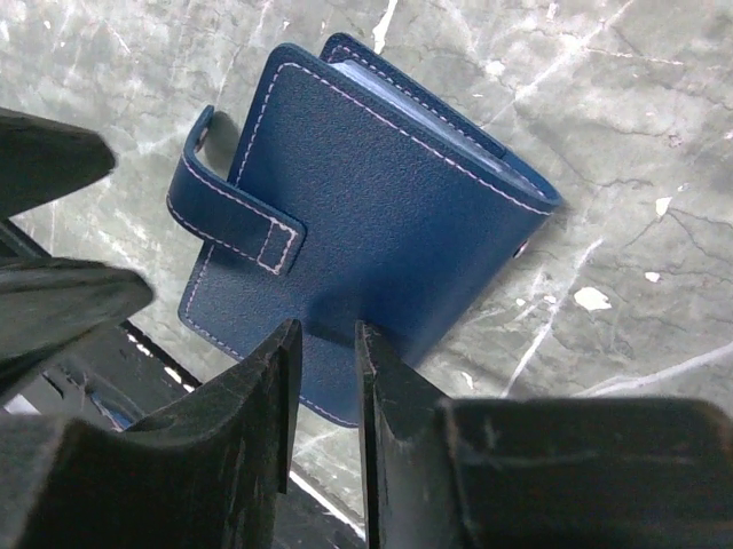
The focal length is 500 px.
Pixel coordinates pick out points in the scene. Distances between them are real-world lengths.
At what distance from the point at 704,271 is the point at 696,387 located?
31mm

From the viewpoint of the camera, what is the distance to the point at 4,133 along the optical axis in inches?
4.48

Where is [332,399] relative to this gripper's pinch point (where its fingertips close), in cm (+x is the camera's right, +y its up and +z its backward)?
(0.0, -2.3, -1.3)

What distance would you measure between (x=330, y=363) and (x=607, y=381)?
7.9 cm

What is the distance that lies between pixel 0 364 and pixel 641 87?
0.152 m

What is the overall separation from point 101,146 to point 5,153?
0.022 meters

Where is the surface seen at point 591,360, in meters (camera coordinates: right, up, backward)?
(0.062, -0.024, -0.139)

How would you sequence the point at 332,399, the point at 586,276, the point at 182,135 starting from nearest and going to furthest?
the point at 586,276 < the point at 332,399 < the point at 182,135

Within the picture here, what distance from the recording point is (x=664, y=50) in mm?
109

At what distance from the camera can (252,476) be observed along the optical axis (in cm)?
7.9

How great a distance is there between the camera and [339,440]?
0.651 ft

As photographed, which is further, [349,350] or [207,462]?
[349,350]

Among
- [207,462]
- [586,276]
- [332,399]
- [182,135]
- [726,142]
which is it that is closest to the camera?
[207,462]

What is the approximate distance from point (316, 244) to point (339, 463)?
108 mm

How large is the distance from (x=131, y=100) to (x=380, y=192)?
128 mm

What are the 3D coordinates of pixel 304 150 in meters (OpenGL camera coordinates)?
(-0.016, 0.032, -0.126)

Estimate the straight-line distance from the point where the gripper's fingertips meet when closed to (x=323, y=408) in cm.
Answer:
3.1

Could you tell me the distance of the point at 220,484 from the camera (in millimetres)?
60

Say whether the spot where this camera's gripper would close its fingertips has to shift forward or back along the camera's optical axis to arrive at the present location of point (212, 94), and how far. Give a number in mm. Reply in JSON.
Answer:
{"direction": "forward", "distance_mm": 23}

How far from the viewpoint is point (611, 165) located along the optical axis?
0.396 feet

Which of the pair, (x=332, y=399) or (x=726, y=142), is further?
(x=332, y=399)

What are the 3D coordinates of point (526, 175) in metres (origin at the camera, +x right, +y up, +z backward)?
(0.041, 0.025, -0.128)

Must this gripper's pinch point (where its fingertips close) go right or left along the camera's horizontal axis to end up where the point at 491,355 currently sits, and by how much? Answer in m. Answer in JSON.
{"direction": "right", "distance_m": 0.049}

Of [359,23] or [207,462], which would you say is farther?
[359,23]

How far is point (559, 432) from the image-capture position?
33 mm

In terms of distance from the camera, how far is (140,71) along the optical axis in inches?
7.29

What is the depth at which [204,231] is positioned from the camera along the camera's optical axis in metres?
0.142
